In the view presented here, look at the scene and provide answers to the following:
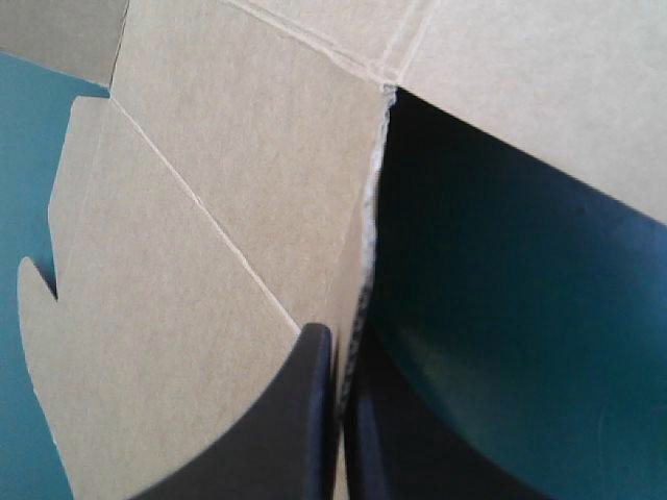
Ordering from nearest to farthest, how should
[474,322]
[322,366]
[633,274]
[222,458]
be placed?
1. [222,458]
2. [322,366]
3. [633,274]
4. [474,322]

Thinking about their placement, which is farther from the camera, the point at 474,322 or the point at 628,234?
the point at 474,322

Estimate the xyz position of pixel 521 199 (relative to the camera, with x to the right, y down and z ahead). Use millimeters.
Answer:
(59, -8, 161)

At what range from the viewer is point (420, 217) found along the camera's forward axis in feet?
0.61

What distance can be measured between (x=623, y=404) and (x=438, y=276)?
0.214ft

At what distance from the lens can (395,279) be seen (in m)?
0.19

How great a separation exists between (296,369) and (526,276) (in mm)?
92

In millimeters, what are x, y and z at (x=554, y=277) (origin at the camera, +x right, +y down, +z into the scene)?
(66, 15, 153)

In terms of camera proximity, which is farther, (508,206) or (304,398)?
(508,206)

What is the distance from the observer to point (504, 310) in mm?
163

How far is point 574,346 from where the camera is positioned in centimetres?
14.8

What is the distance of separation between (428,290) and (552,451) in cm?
6.1

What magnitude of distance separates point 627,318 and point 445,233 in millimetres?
60

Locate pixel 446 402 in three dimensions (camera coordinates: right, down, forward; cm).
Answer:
(3.9, 6.0, 17.5)

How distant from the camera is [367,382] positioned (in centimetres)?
9.1

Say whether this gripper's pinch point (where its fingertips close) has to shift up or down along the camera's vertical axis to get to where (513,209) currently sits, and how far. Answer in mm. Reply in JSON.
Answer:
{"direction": "up", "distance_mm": 37}

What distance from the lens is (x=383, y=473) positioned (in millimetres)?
65

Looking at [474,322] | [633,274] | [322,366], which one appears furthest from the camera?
[474,322]

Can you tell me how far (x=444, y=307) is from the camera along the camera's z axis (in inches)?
6.98

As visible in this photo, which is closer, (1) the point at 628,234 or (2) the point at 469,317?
(1) the point at 628,234

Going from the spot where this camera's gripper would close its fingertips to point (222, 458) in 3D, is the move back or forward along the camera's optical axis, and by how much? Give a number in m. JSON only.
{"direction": "back", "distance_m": 0.054}

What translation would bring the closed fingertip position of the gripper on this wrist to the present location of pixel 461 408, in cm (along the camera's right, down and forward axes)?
(4.1, 2.8, 4.9)

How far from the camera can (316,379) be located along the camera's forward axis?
0.09 metres

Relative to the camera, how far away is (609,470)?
0.14 m

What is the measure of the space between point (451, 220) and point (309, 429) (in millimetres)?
114

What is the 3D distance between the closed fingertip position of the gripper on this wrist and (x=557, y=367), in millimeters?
71
